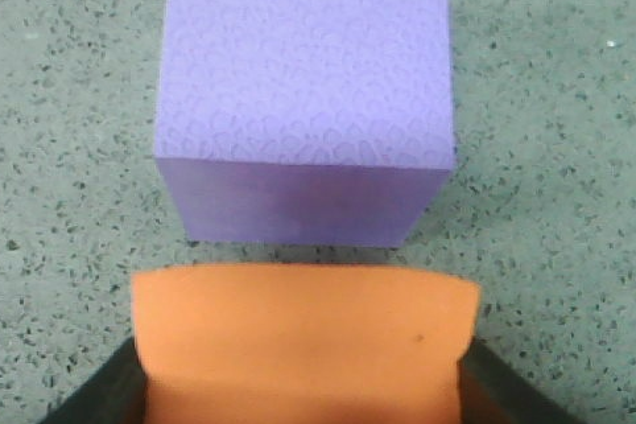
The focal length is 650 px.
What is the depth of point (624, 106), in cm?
20.2
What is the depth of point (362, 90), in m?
0.133
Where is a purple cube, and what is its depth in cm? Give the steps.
Pixel: (304, 122)
Edges: (159, 95), (450, 95)
Apparent size = 450 - 159 = 291 px
Real size ≈ 5.9 cm
Distance = focal length · real size / apparent size = 650 · 5.9 / 291 = 13.2 cm
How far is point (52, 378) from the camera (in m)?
0.171
